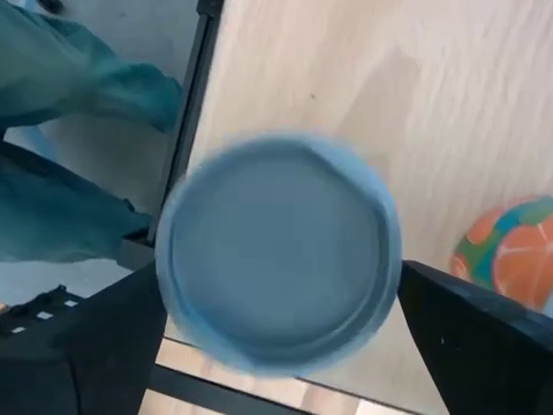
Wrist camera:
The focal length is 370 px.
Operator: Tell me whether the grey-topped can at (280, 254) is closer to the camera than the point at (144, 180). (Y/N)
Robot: Y
